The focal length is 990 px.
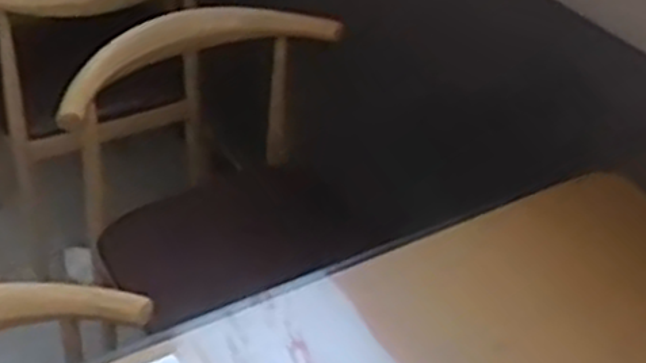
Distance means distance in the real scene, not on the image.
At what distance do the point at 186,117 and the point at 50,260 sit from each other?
0.39m

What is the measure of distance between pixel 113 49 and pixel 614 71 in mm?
650

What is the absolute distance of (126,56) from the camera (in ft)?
4.44

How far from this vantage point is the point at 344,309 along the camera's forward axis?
183.0 centimetres

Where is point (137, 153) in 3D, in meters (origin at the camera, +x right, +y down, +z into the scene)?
(-0.365, -0.054, 1.925)

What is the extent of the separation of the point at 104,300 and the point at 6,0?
690 mm

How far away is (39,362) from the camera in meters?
1.68

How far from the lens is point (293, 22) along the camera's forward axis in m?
1.42

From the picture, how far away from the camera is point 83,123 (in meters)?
1.30

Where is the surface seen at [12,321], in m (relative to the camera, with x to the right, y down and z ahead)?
(-0.308, 0.140, 0.968)

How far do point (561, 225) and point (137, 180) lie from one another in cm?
100.3

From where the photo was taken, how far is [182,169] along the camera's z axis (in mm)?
1997

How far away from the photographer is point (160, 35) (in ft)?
4.48

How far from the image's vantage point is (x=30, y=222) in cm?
193.0

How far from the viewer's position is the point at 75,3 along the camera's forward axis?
1536 millimetres

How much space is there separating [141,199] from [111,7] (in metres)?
0.55

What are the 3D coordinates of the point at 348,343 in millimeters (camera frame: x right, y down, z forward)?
(45, 295, 1829)
